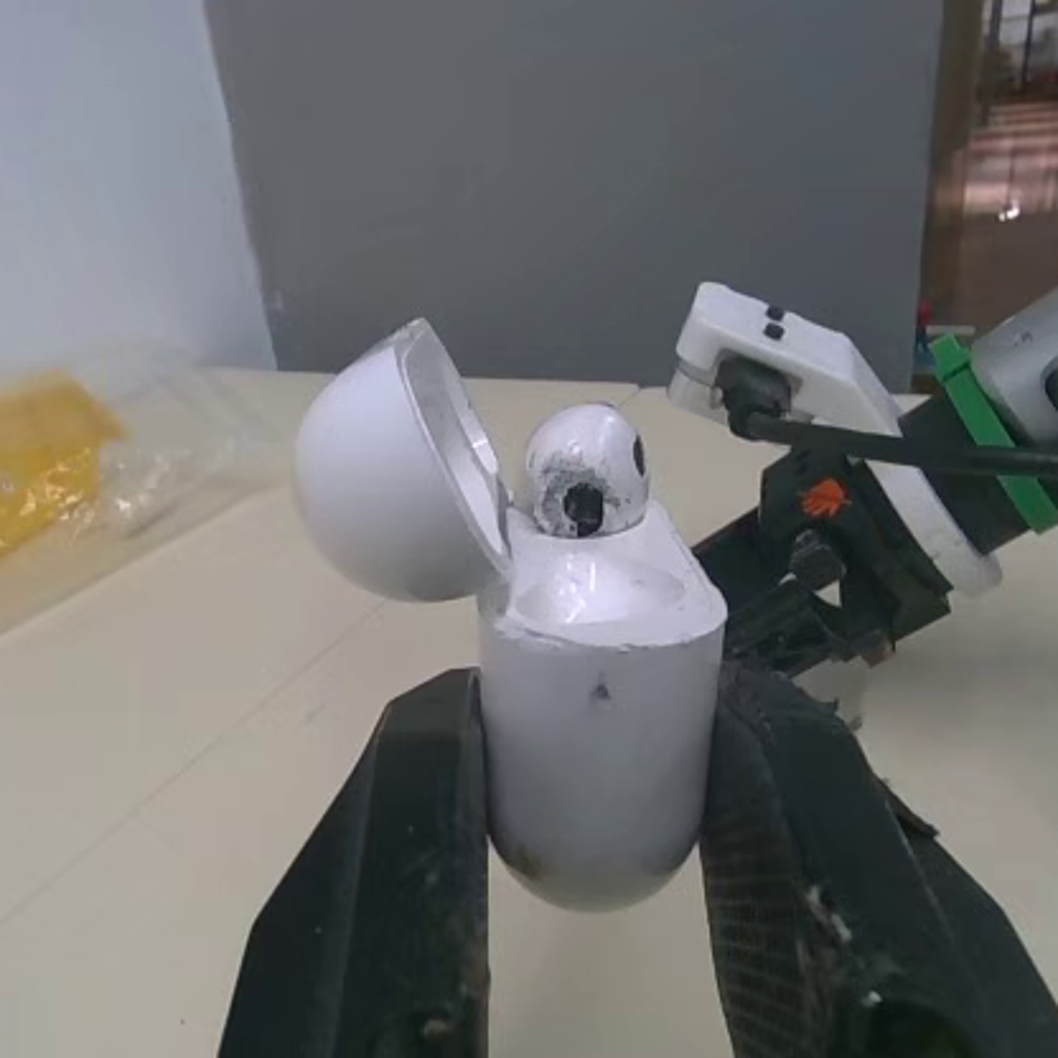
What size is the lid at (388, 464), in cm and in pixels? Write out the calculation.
True size ≈ 2.0 cm
Edge pixels: (346, 370), (450, 599)
Size in pixels = √((450 − 346)² + (599 − 370)²) = 252 px
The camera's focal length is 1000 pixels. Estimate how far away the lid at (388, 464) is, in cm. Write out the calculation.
Distance from the camera = focal length × true size / size in pixels = 1000 × 2.0 / 252 = 7.9 cm
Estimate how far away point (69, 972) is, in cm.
25.9
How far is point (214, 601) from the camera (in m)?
0.45
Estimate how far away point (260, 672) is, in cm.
38.4
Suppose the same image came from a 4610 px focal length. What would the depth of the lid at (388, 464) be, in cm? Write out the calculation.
Distance from the camera = focal length × true size / size in pixels = 4610 × 2.0 / 252 = 36.6 cm
